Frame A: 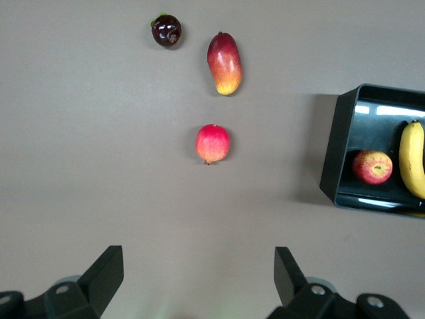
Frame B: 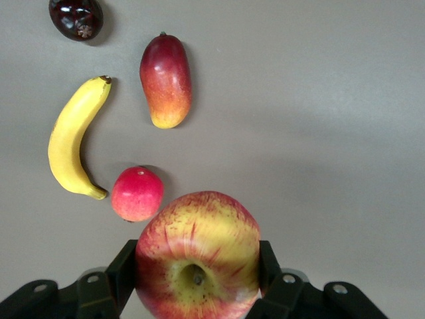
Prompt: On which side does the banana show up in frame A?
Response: right

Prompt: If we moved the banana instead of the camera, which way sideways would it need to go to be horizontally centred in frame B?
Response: right

